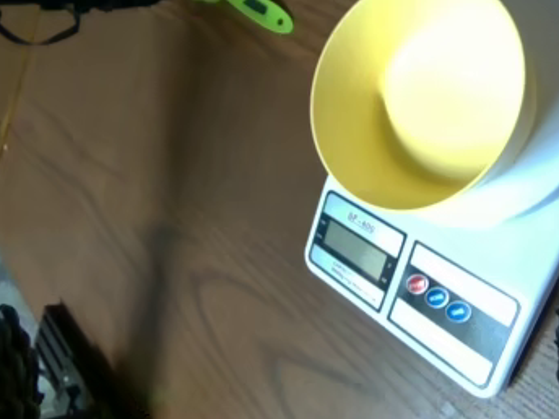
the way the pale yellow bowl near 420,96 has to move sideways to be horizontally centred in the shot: left.
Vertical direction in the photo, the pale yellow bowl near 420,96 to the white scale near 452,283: down.
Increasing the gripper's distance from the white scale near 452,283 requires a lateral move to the left.
